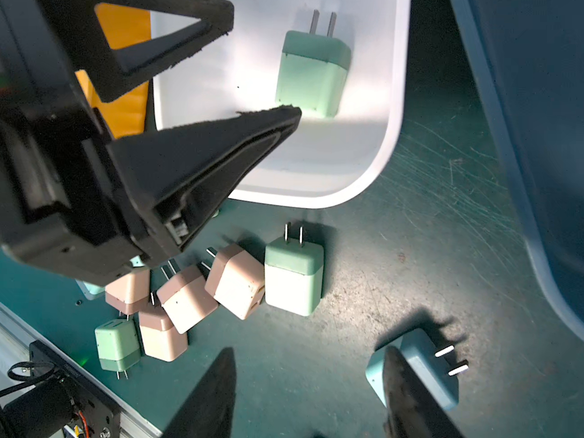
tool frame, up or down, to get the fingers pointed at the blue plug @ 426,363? down
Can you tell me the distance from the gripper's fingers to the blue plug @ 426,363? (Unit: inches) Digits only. 5.0
